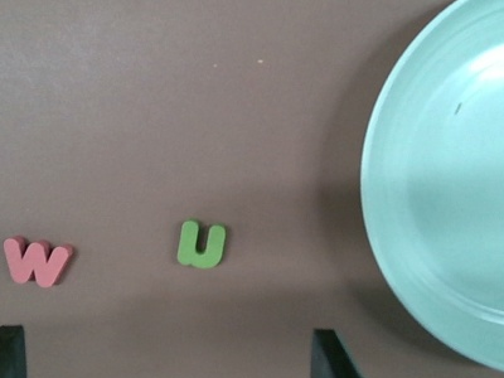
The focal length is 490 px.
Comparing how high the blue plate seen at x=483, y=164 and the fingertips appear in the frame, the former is higher.
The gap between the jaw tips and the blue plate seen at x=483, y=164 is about 7 inches.
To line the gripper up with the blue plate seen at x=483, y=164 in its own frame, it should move 6 inches to the right and 2 inches up.
